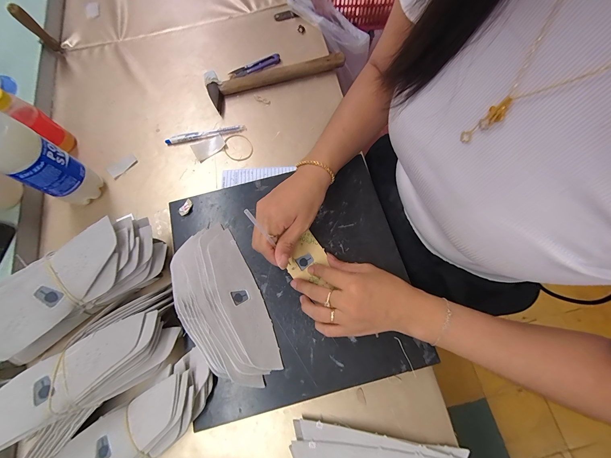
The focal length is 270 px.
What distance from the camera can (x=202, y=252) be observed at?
1.124 ft

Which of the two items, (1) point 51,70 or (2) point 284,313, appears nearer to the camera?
(2) point 284,313

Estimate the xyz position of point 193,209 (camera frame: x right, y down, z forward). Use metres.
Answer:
(-0.166, -0.029, 0.395)

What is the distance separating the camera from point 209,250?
1.141 feet

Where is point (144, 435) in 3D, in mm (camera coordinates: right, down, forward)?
(-168, 215, 279)

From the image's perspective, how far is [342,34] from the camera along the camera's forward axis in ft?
1.803

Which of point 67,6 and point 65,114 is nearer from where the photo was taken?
point 65,114

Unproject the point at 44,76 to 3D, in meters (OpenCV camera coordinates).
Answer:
(-0.490, -0.287, 0.502)

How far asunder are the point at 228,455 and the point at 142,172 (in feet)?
1.409

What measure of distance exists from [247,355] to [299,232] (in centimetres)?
15.4

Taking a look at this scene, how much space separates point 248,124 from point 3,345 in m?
0.418

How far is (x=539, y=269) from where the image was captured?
205mm

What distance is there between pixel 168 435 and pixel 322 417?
0.172 metres

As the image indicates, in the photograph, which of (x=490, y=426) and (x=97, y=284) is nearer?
(x=97, y=284)

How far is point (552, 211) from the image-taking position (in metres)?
0.176

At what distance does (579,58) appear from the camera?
5.82 inches

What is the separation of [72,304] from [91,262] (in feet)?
0.163

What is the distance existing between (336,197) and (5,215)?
495 mm

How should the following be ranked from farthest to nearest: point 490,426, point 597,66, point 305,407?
point 490,426 → point 305,407 → point 597,66

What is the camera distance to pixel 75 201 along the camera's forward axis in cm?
42.2

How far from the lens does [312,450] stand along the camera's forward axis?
1.001 feet

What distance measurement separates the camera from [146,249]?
13.40 inches

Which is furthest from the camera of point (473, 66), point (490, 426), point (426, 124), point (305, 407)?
point (490, 426)
